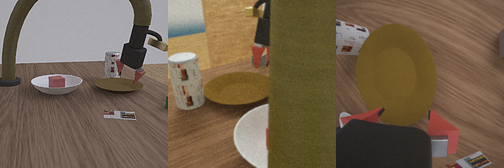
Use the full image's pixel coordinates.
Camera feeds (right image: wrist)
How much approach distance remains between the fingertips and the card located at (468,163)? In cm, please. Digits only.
1.3
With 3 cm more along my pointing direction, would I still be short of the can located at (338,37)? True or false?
False.
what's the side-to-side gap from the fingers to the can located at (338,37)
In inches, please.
left 5.0
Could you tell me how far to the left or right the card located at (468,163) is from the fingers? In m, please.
right 0.105
